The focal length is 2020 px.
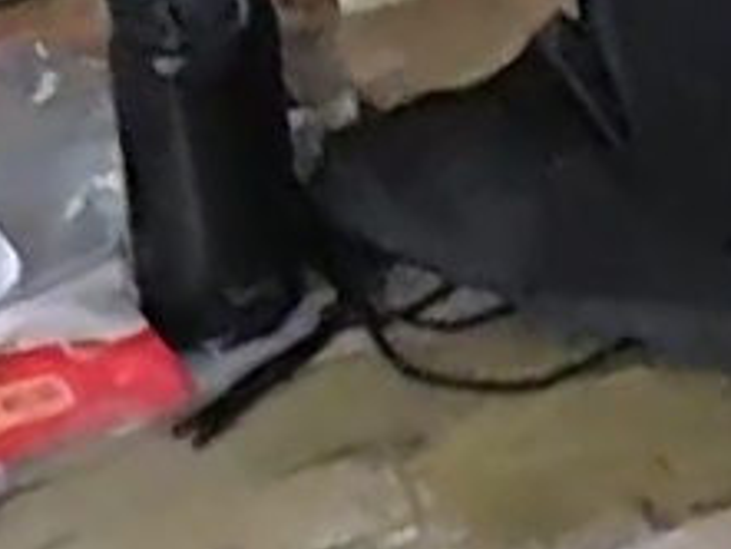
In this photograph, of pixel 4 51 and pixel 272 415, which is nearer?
pixel 272 415

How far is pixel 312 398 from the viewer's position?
72.7 cm

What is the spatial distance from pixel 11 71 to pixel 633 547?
1.048 feet

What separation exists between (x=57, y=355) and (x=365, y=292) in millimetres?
122

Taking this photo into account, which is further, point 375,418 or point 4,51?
point 4,51

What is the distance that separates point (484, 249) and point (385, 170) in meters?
0.054

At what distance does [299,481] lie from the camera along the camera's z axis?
682 millimetres

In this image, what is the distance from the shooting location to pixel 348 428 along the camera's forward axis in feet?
2.311

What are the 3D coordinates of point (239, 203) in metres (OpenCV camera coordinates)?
(-0.048, -0.027, 0.766)

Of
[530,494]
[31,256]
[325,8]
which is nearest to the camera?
[530,494]

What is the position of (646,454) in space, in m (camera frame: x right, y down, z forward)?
(0.094, 0.061, 0.678)

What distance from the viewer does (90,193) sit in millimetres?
772

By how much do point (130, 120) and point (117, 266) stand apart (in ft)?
0.182

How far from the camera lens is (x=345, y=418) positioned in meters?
0.710

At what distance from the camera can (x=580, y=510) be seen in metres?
0.651

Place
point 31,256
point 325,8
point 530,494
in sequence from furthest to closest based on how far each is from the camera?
point 325,8, point 31,256, point 530,494

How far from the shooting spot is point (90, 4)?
2.593 ft

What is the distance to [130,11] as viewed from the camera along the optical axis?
72.2 centimetres

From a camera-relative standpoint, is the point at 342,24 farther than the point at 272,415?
Yes

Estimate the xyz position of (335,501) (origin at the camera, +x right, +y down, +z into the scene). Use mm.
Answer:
(-10, 75, 667)

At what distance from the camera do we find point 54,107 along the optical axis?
77.7 centimetres

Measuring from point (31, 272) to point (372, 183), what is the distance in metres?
0.149

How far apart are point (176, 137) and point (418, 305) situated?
0.367 ft
